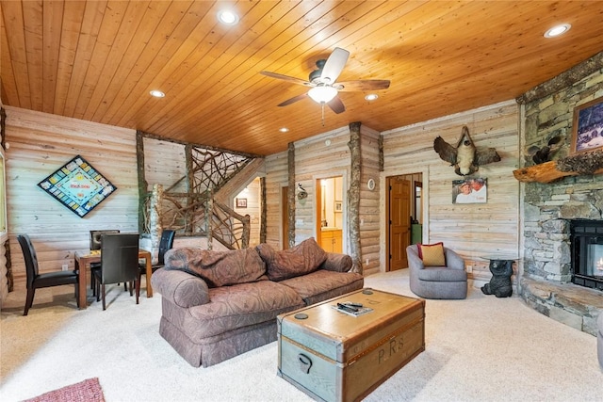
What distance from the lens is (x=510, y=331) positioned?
9.94ft

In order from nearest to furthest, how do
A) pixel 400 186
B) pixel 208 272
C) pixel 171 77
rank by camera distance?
pixel 208 272
pixel 171 77
pixel 400 186

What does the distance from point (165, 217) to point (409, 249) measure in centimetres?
532

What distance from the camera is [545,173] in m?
3.59

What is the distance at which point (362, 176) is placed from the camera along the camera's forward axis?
5598 mm

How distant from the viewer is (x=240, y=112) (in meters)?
4.82

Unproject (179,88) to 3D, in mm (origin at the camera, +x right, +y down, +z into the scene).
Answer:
(-1615, -1497, 3879)

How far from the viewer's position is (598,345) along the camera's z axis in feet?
7.73

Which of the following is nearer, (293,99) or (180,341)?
(180,341)

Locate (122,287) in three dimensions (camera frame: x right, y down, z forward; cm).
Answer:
(-293, 141, 478)

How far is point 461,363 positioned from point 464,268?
6.93ft

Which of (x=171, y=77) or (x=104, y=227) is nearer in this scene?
(x=171, y=77)

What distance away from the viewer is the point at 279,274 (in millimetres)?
3521

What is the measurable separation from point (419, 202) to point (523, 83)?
4129mm

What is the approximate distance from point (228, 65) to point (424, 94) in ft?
8.83

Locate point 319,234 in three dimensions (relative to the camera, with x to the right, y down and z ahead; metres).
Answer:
(0.41, 0.75, 6.50)

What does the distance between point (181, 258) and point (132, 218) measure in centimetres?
356

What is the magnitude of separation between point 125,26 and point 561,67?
4.67 metres

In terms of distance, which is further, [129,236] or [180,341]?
[129,236]

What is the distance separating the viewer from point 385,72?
346 centimetres

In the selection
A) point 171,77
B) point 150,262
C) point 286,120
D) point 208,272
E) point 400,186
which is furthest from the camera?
point 400,186

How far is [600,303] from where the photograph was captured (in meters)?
2.98

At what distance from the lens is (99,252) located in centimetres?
415
